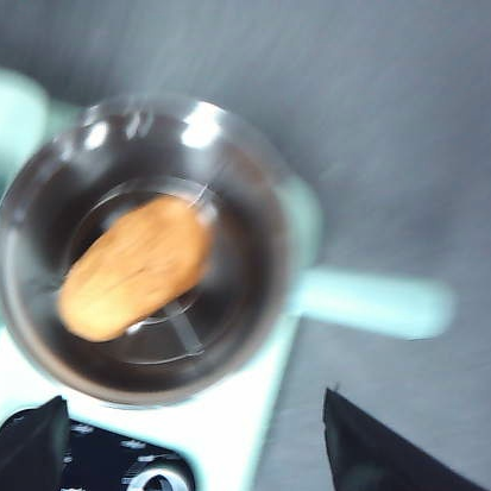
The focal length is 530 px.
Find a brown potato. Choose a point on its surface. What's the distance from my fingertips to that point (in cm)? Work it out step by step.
Where the fingertips would meet: at (199, 412), depth ≈ 12.3 cm
Brown potato: at (146, 260), depth ≈ 26.5 cm
Forward = object depth − fingertip depth = 26.5 − 12.3 = 14.2 cm
Right of the fingertips ≈ -2.5 cm
Down from the fingertips ≈ -4.1 cm
Straight-line distance = √(forward² + right² + down²) = √(14.2² + (-2.5)² + (-4.1)²) = 15.0 cm
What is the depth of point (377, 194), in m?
0.416
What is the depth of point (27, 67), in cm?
43.2
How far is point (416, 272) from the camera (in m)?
0.406
